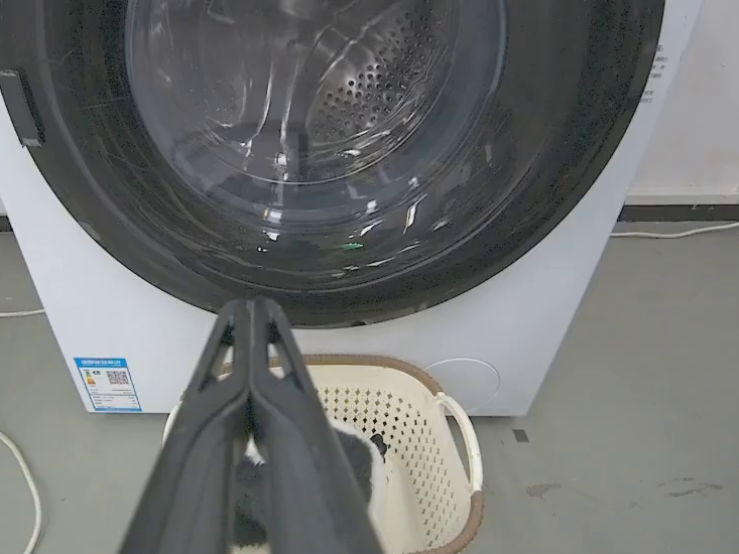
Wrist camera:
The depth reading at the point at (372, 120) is 464 mm.
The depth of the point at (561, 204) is 447 mm.
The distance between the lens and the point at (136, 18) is 366 mm.
